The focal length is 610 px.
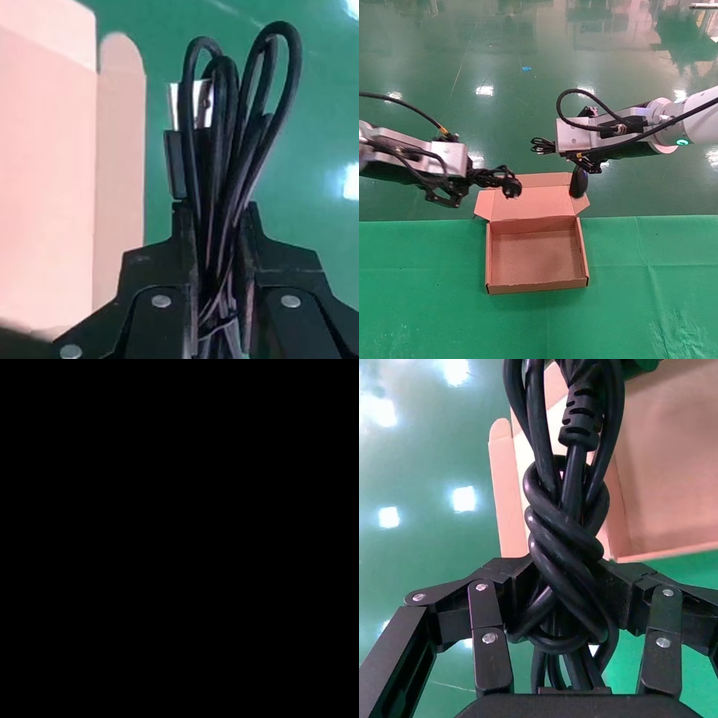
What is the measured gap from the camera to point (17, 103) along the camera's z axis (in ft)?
1.445

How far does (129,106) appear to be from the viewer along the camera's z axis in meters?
0.528

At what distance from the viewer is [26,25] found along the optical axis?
45.0cm

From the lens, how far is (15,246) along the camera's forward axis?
431mm

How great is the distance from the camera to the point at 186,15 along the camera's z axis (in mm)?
608

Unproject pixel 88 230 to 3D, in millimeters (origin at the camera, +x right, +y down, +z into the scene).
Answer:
(-72, 41, 481)

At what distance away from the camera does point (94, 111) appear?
49.6 cm

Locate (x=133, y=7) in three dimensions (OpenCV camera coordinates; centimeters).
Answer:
(-4.2, -15.5, 56.5)

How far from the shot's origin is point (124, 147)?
0.521 m

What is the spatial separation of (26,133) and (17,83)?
36mm

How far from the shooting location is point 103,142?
0.501m

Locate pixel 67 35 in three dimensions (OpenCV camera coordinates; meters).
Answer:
(-0.086, -0.110, 0.477)

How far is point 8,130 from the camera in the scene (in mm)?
433
